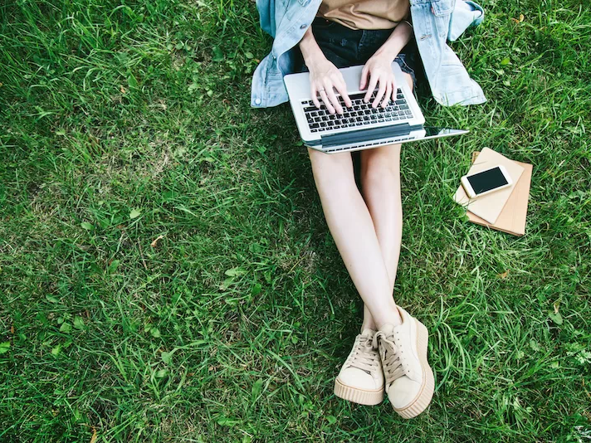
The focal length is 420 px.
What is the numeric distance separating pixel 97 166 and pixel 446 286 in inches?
85.2

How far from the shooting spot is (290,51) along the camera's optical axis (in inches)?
92.2

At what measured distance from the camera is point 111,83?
8.66 ft

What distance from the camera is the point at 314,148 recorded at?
6.55ft

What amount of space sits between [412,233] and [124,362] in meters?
1.73

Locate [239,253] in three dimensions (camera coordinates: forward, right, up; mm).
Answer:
(2355, -316, -180)

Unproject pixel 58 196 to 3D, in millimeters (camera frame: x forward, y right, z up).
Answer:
(2456, -1402, 150)

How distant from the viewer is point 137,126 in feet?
8.55

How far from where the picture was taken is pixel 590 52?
279 cm

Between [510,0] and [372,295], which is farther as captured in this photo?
[510,0]

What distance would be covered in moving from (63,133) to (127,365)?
4.75 ft

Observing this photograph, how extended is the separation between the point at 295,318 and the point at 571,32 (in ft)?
8.44

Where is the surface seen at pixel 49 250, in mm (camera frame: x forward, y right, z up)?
(2343, -1390, -162)

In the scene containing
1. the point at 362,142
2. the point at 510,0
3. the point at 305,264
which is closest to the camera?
the point at 362,142

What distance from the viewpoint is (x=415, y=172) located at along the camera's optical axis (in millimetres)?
2530

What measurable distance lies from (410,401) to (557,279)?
1193mm

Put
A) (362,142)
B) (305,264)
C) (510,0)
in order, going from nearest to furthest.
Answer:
(362,142)
(305,264)
(510,0)

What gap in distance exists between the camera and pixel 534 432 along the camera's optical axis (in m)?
2.12

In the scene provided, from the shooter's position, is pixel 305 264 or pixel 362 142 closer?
pixel 362 142

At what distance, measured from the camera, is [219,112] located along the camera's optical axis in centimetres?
263

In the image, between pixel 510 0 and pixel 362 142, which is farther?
pixel 510 0

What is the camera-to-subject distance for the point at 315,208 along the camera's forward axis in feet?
8.15

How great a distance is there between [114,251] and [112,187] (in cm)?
40
